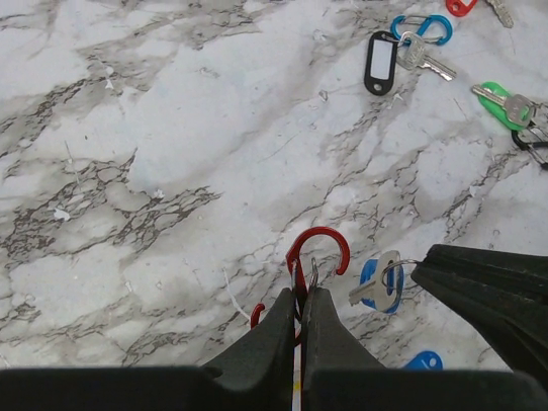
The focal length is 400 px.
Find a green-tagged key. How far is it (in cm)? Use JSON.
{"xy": [514, 110], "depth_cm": 31.3}
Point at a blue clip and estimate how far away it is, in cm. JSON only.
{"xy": [426, 359], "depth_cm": 27.7}
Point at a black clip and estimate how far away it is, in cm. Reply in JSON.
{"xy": [545, 142], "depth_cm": 32.1}
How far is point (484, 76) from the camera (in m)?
0.318
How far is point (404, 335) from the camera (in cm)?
27.7
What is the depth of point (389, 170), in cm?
28.8
